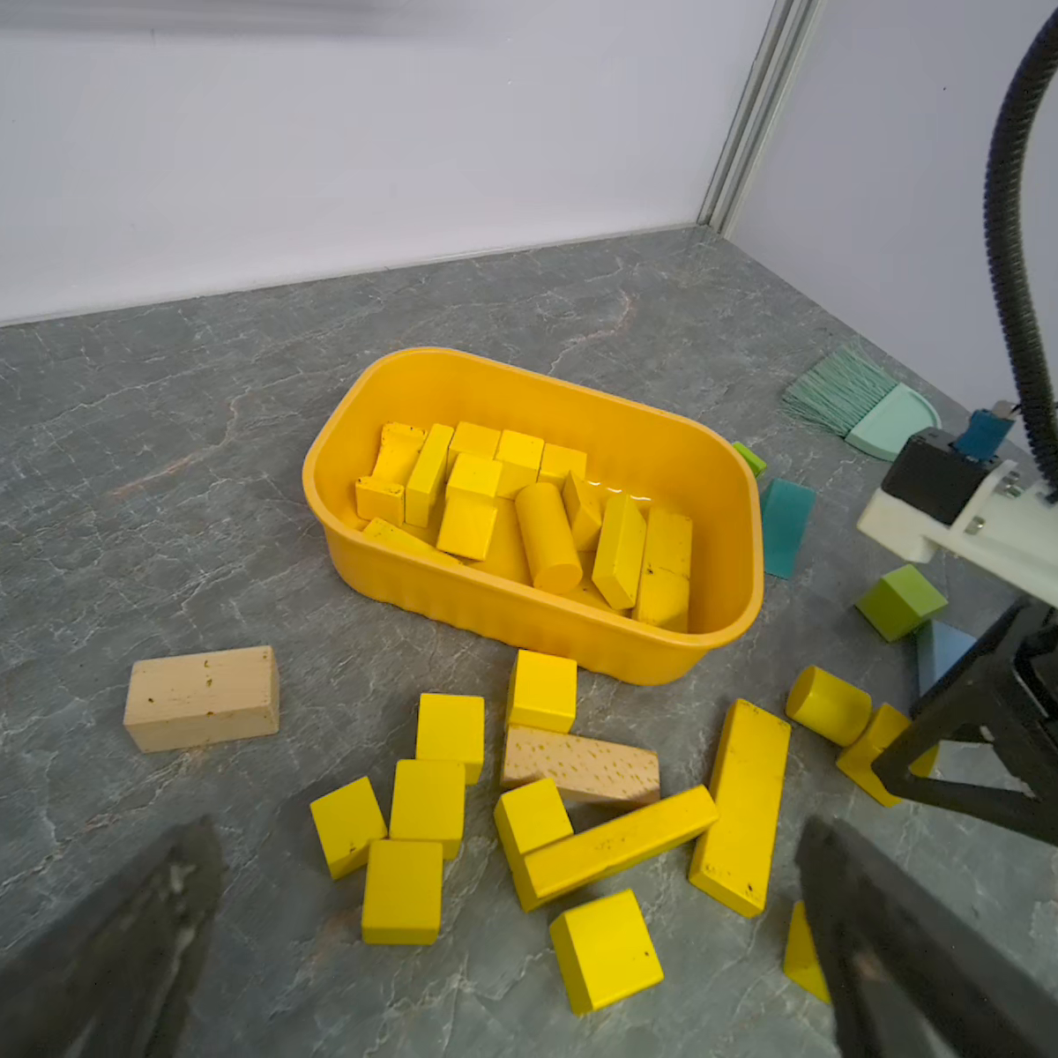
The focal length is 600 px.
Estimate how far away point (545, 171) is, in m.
0.627
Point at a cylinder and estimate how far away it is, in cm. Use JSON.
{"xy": [829, 707], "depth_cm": 30.8}
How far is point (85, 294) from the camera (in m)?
0.475
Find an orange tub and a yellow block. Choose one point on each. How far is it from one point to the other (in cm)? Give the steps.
Orange tub: at (658, 457), depth ≈ 39.4 cm
Yellow block: at (734, 850), depth ≈ 26.6 cm
Gap in the image plane ≈ 17.7 cm
Depth gap = 39.4 − 26.6 = 12.8 cm
Total distance = √(gap in the image plane² + depth gap²) = √(17.7² + 12.8²) = 21.8 cm
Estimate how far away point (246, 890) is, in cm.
24.5
